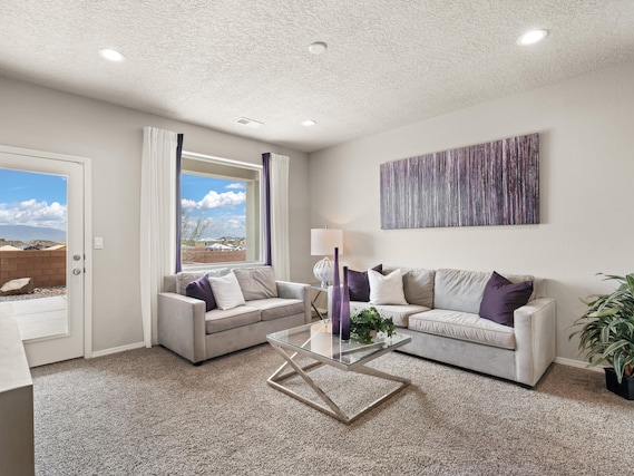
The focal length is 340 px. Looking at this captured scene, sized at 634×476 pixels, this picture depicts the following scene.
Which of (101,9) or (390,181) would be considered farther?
(390,181)

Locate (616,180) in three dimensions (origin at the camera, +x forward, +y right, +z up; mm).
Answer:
(3002, 2534, 492)

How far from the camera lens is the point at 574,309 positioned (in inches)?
126

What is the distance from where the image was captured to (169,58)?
2657 millimetres

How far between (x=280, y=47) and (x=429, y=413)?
282 centimetres

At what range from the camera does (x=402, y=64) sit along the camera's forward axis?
9.37ft

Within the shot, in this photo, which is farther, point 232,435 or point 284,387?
point 284,387

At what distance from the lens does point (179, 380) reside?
278 cm

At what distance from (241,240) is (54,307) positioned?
93.0 inches

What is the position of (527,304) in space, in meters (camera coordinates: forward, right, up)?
(3.00, 1.80, -0.57)

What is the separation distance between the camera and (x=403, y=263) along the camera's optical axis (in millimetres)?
4403

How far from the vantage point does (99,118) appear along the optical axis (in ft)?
11.2

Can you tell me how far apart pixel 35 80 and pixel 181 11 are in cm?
185

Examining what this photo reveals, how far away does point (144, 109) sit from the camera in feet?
12.0

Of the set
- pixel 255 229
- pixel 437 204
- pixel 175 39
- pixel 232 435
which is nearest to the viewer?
pixel 232 435

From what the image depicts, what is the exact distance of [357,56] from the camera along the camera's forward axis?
2.71 meters

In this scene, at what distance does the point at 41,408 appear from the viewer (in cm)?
229

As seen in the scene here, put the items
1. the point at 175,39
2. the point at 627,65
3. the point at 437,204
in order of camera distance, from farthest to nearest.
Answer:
the point at 437,204, the point at 627,65, the point at 175,39

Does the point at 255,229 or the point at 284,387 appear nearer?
the point at 284,387

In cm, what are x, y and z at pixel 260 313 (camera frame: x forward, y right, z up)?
(365, -62, -82)

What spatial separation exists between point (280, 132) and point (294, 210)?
1306mm

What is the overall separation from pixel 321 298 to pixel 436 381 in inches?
108

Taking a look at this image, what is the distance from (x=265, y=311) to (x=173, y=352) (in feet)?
3.41
